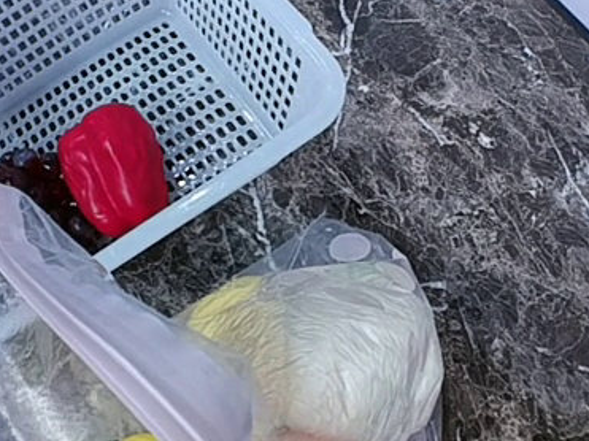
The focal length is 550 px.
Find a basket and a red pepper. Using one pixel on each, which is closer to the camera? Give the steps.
Basket: pixel (142, 13), depth ~ 46.1 cm
Red pepper: pixel (110, 156), depth ~ 36.0 cm
Comparison: 36.0 < 46.1
Closer to the camera: red pepper
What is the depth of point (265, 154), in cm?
30.7
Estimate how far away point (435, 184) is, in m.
0.398
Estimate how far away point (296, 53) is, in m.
0.340
